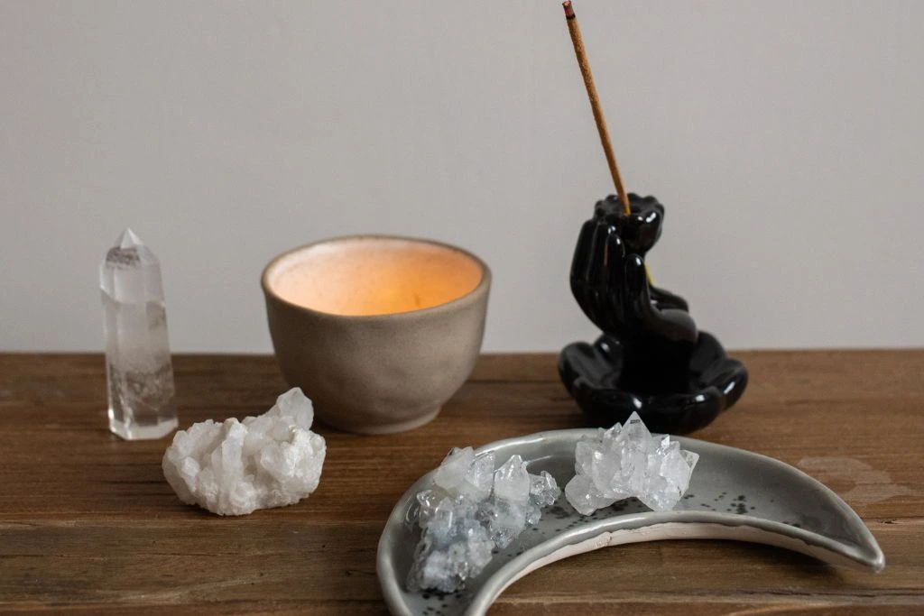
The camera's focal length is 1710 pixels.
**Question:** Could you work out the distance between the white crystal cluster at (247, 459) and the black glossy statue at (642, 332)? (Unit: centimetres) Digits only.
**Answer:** 17.9

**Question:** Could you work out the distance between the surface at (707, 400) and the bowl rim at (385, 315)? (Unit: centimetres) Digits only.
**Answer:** 14.1

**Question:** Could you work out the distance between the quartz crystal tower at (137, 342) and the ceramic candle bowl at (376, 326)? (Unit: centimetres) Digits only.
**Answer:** 10.8

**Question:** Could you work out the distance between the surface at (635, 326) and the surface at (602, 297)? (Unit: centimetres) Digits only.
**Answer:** 2.1

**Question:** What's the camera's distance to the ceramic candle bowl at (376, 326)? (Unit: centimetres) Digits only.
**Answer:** 69.9

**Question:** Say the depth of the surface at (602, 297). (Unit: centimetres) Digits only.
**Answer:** 72.6

